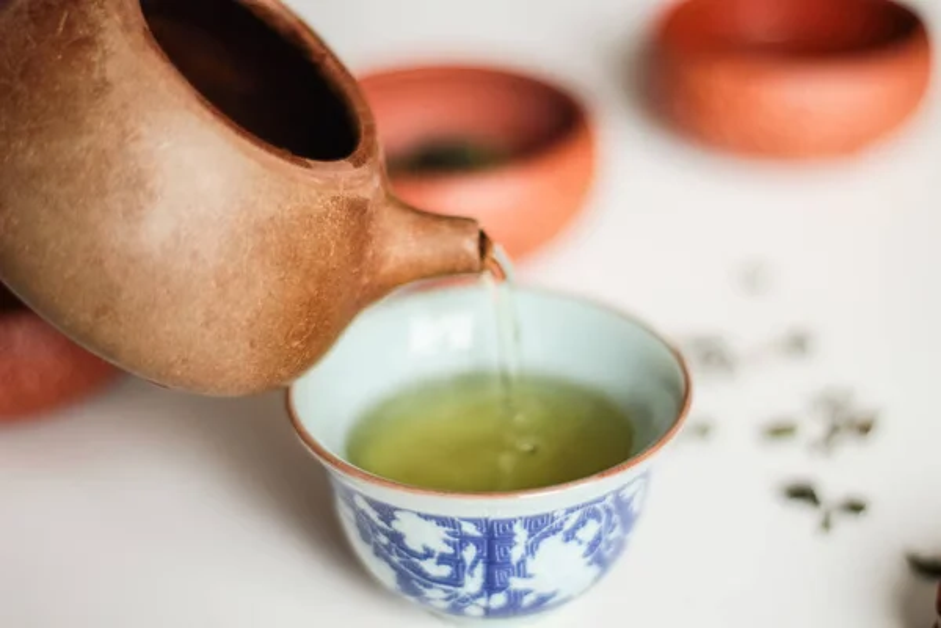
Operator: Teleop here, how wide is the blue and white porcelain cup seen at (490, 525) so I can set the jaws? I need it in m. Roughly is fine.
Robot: ~0.07 m
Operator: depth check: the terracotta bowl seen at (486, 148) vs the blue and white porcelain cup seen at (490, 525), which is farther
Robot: the terracotta bowl
